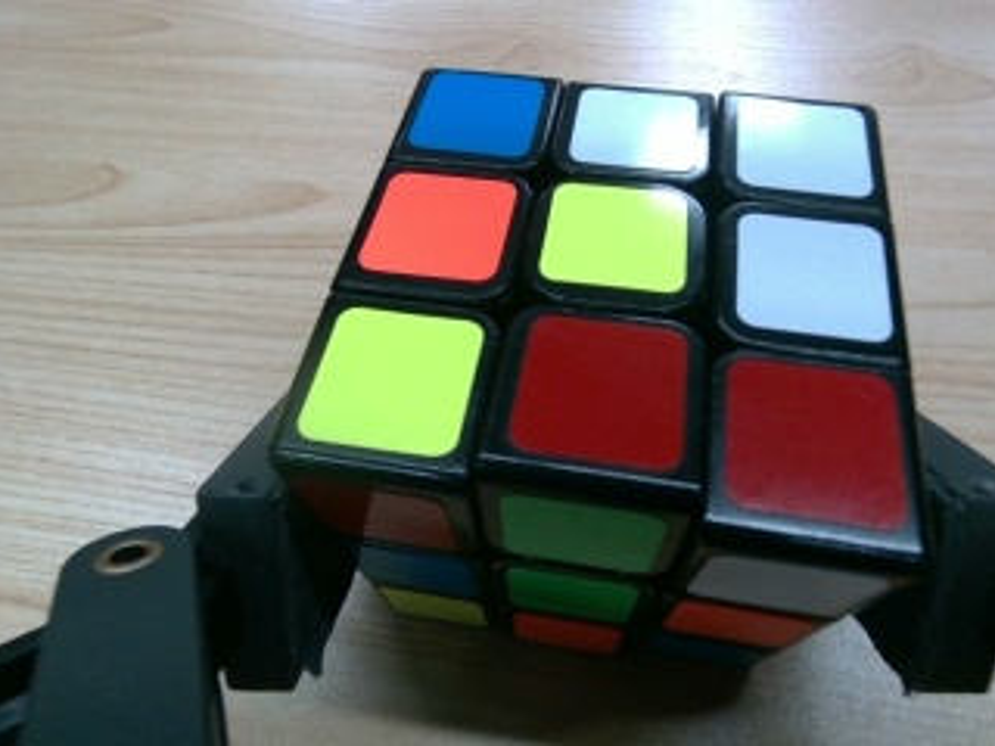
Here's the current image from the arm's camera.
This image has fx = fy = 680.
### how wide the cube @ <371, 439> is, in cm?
roughly 1.6 centimetres

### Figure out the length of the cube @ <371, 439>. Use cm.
It measures roughly 2.3 centimetres.

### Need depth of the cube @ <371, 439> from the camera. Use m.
Somewhere near 0.055 metres.

